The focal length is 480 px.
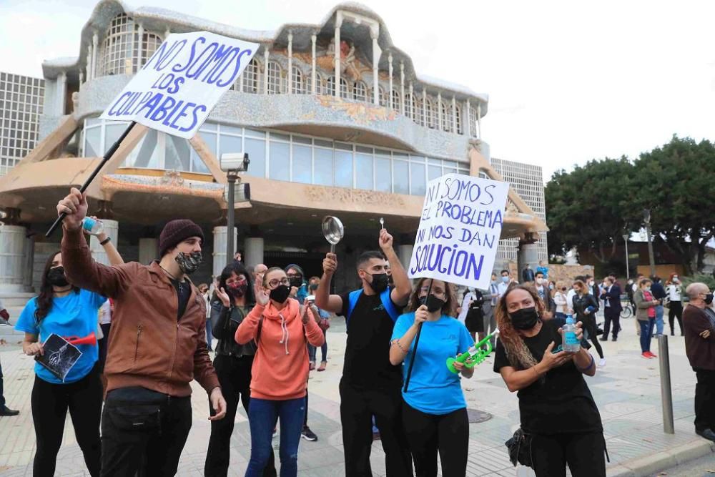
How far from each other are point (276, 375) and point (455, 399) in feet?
4.24

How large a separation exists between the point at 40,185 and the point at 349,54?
1541 cm

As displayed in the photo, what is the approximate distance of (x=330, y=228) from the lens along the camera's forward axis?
4113 mm

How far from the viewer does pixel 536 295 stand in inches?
130

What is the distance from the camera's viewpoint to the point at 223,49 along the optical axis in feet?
11.6

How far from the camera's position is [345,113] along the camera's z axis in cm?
2244

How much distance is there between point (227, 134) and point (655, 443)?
786 inches

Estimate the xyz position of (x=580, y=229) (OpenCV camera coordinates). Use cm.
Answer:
(2027, -78, 4347)

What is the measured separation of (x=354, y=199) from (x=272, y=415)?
63.9 ft

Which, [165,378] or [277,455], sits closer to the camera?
[165,378]

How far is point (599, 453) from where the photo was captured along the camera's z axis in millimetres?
2920

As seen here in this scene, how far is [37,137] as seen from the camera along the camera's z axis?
2283 centimetres

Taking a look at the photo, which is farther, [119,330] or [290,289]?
[290,289]

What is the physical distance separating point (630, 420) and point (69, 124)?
23.7 metres

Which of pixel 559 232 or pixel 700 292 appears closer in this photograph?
pixel 700 292

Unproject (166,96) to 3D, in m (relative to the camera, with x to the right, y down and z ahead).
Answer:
(-1.27, -0.95, 3.19)

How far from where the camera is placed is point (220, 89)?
3.29m

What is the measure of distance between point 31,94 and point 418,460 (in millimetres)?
26938

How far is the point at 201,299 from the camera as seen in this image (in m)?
2.95

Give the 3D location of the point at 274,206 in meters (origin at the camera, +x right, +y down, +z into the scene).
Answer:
(-3.58, -1.39, 20.70)

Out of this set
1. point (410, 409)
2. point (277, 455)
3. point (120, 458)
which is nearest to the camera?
point (120, 458)

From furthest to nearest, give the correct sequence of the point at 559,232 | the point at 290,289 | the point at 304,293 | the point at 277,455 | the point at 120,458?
the point at 559,232 > the point at 304,293 > the point at 277,455 > the point at 290,289 > the point at 120,458

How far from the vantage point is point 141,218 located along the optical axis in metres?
22.6
